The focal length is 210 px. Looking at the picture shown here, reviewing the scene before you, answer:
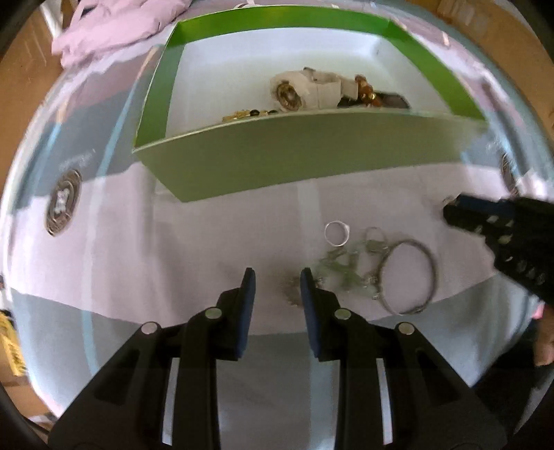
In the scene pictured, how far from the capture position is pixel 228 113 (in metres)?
0.181

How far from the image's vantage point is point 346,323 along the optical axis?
0.072 m

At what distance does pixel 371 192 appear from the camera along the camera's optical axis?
0.159 metres

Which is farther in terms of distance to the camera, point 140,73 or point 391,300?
point 140,73

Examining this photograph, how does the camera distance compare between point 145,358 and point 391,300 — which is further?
point 391,300

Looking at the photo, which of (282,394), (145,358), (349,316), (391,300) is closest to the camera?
(145,358)

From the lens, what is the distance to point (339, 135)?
11.1 centimetres

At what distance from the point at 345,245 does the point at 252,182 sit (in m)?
0.079

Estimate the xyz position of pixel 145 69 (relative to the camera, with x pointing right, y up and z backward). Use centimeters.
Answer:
(-19.4, 22.2, -21.0)

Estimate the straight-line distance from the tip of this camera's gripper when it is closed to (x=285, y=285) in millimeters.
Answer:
13

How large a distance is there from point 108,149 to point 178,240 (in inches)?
5.99

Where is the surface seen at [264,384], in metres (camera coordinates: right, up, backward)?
(-0.008, -0.114, -0.115)

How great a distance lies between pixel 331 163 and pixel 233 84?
14.7 centimetres

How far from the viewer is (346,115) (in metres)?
0.094

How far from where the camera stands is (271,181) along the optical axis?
0.151m

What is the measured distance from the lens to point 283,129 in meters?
0.099

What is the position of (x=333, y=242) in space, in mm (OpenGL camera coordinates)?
(40, -16, -147)

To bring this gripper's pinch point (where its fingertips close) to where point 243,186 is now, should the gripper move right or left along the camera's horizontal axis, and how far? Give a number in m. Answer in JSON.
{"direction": "left", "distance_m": 0.023}

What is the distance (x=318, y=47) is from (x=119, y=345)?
39.8cm

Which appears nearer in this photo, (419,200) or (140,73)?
(419,200)

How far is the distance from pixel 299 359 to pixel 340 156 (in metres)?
0.141

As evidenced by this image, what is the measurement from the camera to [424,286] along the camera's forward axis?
0.443ft

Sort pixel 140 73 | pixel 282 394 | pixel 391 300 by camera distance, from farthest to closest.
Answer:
pixel 140 73 → pixel 391 300 → pixel 282 394

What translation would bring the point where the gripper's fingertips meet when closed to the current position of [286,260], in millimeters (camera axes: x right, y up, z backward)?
(7, 8, -13)

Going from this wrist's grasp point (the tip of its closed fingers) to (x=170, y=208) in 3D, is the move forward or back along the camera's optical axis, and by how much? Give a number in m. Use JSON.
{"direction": "forward", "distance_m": 0.020}

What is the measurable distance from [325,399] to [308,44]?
378 mm

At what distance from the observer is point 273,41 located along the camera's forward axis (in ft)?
0.658
